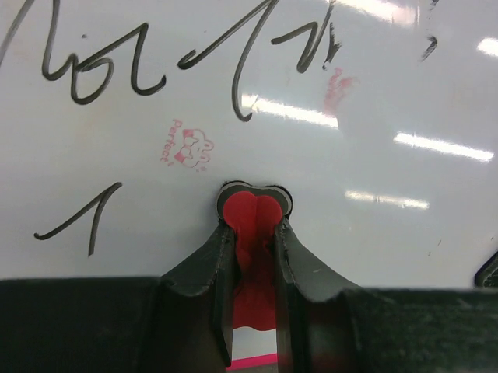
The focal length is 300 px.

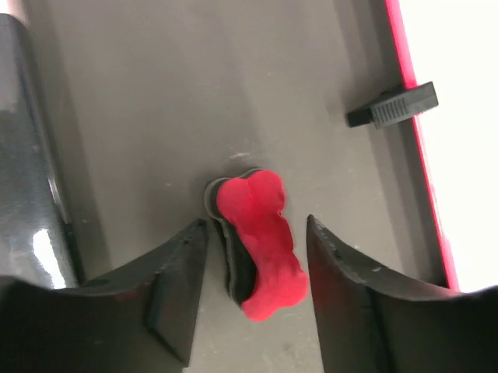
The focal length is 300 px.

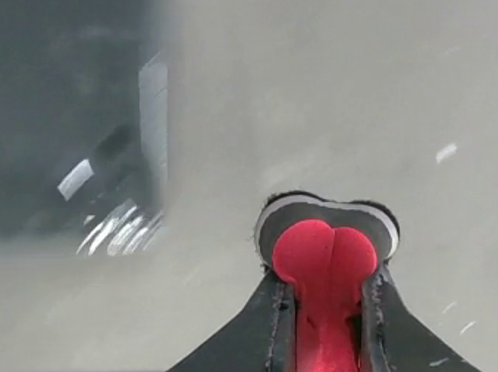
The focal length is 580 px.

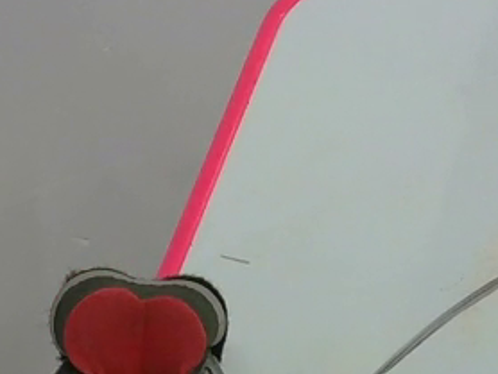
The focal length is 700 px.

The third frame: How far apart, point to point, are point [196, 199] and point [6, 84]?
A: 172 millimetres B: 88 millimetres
B
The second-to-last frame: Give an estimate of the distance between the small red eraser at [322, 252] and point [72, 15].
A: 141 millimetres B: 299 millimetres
A
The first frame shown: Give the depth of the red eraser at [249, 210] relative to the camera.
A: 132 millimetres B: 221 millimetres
A
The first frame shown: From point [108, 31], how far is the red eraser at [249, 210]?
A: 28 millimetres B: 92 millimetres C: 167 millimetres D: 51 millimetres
B
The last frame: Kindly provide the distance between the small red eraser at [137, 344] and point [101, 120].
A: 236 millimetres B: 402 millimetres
A
